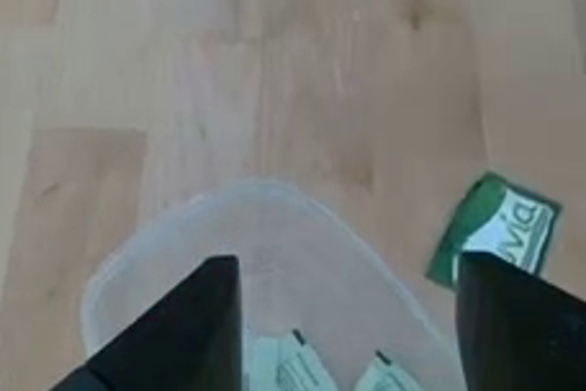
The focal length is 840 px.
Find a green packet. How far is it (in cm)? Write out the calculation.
Position in the image: (502, 225)
Endpoints: (451, 219), (540, 264)
Span in the image = √((540 - 451)² + (264 - 219)²) = 100 px
True span ≈ 3.7 cm
Distance = focal length · true span / span in the image = 840 · 3.7 / 100 = 31.1 cm
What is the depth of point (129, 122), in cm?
35.0
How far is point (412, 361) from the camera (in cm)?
30.1
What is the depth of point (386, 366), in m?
0.300
